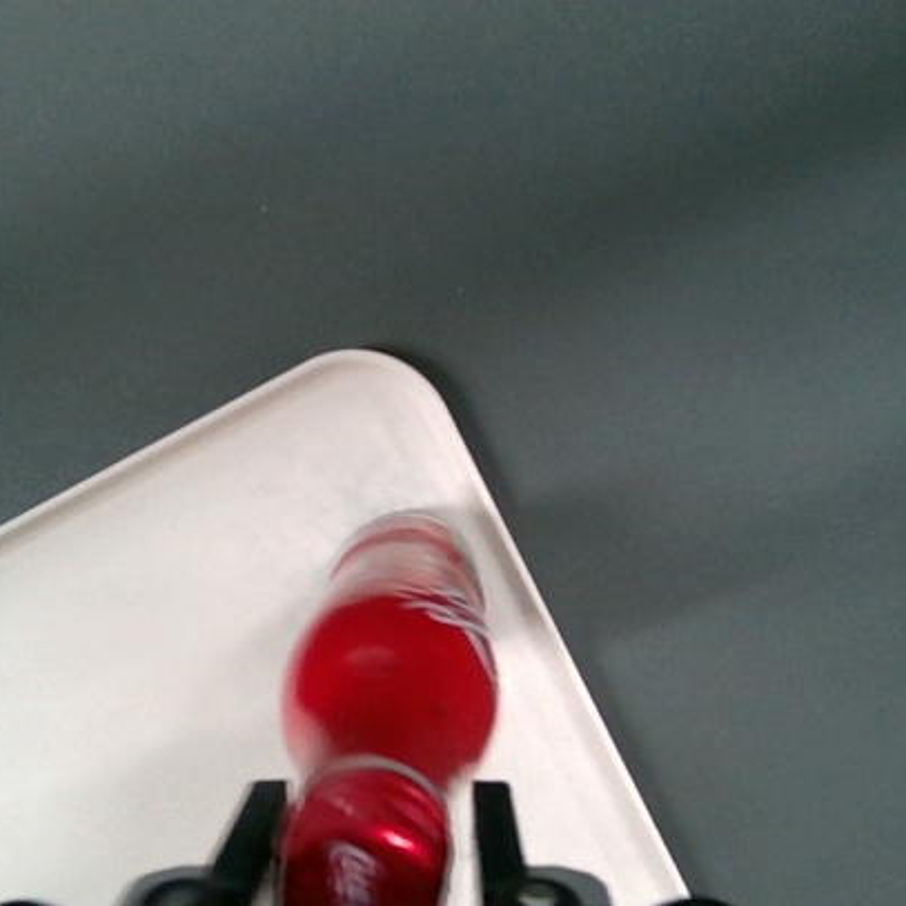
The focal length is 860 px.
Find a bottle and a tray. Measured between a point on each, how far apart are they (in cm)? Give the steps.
Bottle: pixel (390, 684), depth ≈ 17.5 cm
Tray: pixel (38, 722), depth ≈ 31.4 cm
Offset across the image ≈ 14.0 cm
Depth offset = 31.4 - 17.5 = 13.9 cm
Total distance = √(offset across the image² + depth offset²) = √(14.0² + 13.9²) = 19.7 cm
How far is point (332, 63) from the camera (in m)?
0.27
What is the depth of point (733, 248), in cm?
27.8
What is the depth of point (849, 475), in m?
0.29
